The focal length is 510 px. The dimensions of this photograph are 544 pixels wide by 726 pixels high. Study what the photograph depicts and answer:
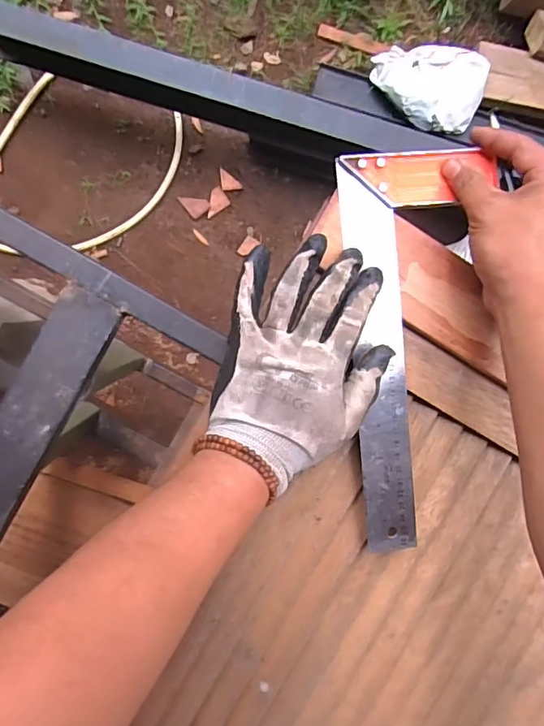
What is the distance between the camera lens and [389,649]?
0.430 metres

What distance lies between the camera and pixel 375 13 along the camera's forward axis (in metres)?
1.518

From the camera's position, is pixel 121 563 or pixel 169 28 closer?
pixel 121 563

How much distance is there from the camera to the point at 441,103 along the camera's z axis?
1.385 metres

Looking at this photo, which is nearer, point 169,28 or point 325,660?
point 325,660

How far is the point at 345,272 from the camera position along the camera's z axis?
0.353m

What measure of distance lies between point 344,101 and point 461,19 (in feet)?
1.489

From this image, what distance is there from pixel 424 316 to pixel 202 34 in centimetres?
149.0

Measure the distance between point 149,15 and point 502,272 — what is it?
5.156ft

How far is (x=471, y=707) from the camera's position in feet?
1.460

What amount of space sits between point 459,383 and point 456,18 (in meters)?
1.585

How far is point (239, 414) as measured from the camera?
1.145 ft

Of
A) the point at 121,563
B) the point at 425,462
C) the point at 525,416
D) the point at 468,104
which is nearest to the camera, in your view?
the point at 121,563

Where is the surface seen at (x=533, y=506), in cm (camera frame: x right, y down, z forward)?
(15.7, 8.6, 30.5)

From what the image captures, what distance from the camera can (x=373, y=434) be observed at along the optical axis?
391mm

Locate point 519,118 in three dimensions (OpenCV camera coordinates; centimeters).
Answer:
(74.3, -73.4, 152.5)

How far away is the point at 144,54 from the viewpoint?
4.023 feet

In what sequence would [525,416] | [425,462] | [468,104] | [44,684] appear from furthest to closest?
[468,104] → [425,462] → [525,416] → [44,684]

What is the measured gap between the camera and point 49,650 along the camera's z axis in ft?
0.673

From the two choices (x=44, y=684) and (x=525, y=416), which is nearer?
(x=44, y=684)

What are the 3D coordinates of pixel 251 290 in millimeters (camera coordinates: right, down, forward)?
(-15, -51, 359)

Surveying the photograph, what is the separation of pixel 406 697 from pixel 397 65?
4.874 feet

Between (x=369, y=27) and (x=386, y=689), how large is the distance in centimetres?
172.1
